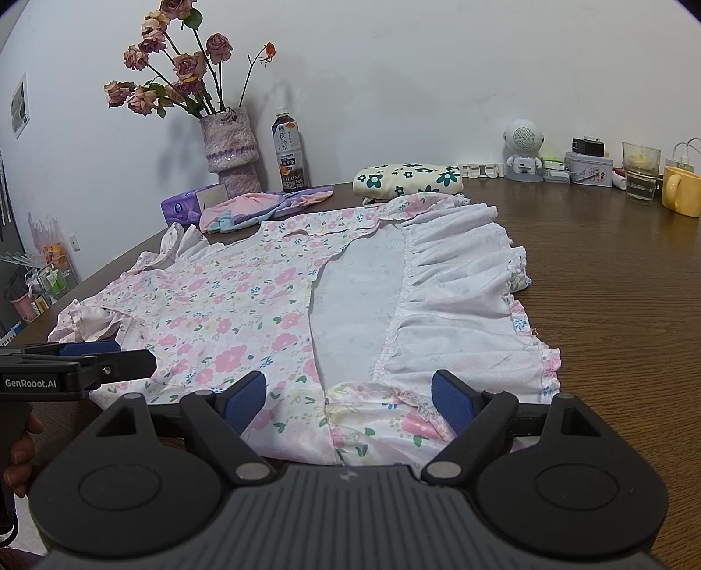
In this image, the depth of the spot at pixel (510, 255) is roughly 247 millimetres.
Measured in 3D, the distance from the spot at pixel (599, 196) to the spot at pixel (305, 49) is 721 millimetres.
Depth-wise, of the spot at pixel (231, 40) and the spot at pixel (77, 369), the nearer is the spot at pixel (77, 369).
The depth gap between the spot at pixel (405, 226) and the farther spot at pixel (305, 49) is 247 millimetres.
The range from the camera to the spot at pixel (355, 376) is 183 millimetres.
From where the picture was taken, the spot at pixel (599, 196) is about 454 millimetres away.
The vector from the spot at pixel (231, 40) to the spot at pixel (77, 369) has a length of 904 millimetres.
